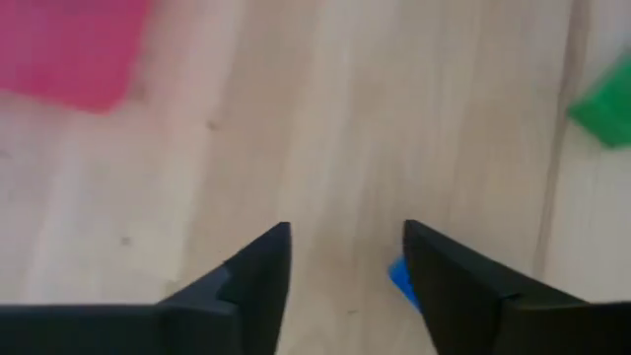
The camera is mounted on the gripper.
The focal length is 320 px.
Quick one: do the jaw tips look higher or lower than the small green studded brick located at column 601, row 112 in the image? lower
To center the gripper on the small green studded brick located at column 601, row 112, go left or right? right
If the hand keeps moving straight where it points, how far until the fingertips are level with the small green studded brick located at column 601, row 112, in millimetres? 62
